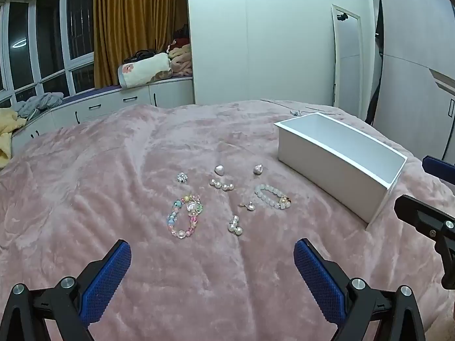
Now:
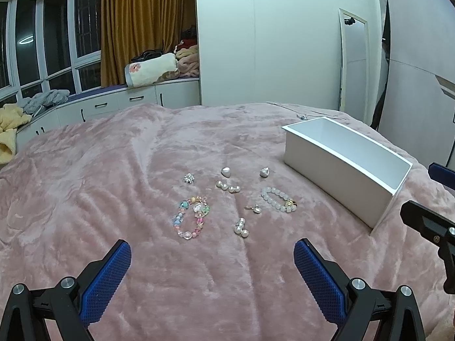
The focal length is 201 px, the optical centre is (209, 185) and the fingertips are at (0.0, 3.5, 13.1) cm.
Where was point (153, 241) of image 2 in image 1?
[148, 241]
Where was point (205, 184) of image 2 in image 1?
[199, 183]
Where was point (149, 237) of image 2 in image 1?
[143, 238]
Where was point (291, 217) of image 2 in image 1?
[285, 213]
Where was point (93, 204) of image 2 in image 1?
[88, 206]
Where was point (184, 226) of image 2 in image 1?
[178, 225]
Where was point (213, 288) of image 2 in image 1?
[208, 286]
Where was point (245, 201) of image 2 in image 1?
[239, 199]
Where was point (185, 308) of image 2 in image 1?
[181, 308]
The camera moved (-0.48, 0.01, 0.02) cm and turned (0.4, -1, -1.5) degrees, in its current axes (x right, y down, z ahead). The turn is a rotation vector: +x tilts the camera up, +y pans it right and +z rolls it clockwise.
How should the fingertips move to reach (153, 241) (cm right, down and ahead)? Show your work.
Match in image 1: (148, 241)
Lens distortion: small
Without the rotation = (148, 241) rotated by (-0.4, 1, 1.5) degrees = (150, 241)
Disparity in x = 150 − 153 = -3 px, too small to triangulate
Depth by eye ≈ 27.2 cm
Right of the camera ≈ -8.0 cm
Down from the camera ≈ 8.1 cm
From the fingertips = (right, down, depth) − fingertips = (-8.0, 8.1, 27.2) − (0.0, 3.5, 13.1) = (-8.0, 4.6, 14.1) cm
Would the fingertips close on that exact spot? no
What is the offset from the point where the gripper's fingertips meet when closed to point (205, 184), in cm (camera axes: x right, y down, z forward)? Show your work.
Match in image 1: (199, 183)
Lens distortion: small
Without the rotation = (199, 183) rotated by (-0.4, 1, 1.5) degrees = (203, 184)
Disparity in x = 203 − 205 = -2 px, too small to triangulate
Depth by eye ≈ 38.5 cm
Right of the camera ≈ -0.9 cm
Down from the camera ≈ -0.1 cm
From the fingertips = (right, down, depth) − fingertips = (-0.9, -0.1, 38.5) − (0.0, 3.5, 13.1) = (-0.9, -3.6, 25.4) cm
Would the fingertips close on that exact spot? no
